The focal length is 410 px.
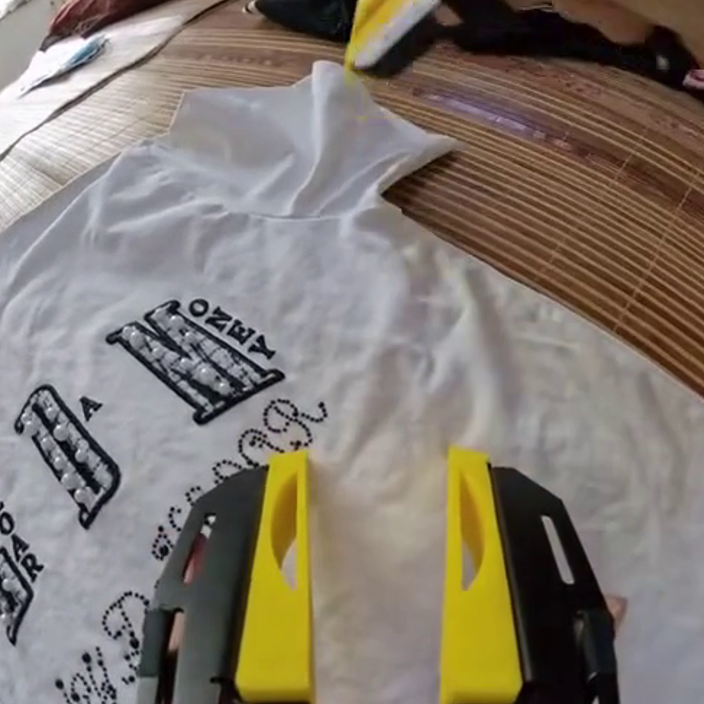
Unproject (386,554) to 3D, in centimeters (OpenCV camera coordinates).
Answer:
(1.5, 8.8, 16.3)

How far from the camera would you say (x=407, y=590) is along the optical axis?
0.153 metres

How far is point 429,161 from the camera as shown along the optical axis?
31.8cm

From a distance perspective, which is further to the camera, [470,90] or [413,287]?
[470,90]

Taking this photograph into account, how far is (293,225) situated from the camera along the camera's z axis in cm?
28.5

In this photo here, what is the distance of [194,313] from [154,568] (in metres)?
0.161

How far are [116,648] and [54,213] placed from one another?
1.300ft

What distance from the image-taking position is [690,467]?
0.170 meters

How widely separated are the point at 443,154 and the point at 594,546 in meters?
0.302

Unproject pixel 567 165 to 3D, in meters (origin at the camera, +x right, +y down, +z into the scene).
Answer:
(0.177, -0.168, 0.309)

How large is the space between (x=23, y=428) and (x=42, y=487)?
53mm

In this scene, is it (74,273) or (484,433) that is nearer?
(484,433)

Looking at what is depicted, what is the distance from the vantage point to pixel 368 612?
0.491ft

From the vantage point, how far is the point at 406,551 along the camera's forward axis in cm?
16.2

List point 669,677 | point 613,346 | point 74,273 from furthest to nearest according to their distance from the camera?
point 74,273, point 613,346, point 669,677

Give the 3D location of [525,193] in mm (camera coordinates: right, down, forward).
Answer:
(129, -128, 293)

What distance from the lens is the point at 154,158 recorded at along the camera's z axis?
0.360 m

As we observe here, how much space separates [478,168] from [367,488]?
0.872 feet

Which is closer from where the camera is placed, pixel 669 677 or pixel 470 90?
pixel 669 677

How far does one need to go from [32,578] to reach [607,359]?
1.203 feet

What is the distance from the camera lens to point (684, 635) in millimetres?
123

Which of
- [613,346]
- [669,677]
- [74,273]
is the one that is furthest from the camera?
[74,273]

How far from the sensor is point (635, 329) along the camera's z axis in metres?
0.224
